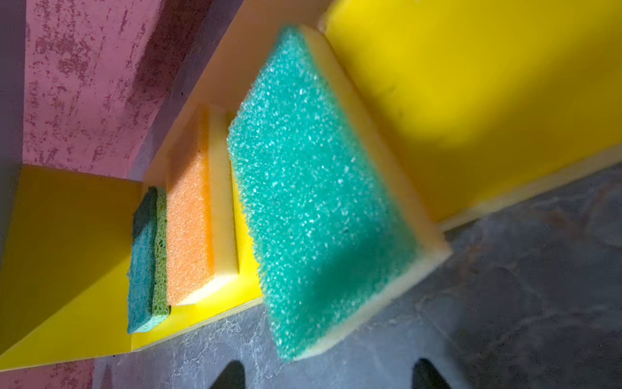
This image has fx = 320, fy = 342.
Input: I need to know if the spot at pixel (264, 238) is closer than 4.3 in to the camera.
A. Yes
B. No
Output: B
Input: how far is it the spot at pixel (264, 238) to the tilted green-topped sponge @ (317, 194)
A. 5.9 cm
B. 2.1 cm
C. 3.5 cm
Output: C
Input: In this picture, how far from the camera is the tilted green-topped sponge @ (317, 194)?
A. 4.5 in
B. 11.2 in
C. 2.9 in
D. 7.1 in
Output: A
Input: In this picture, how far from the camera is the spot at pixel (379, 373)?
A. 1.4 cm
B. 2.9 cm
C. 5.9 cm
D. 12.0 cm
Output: D
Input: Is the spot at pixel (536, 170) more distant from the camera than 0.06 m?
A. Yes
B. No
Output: A
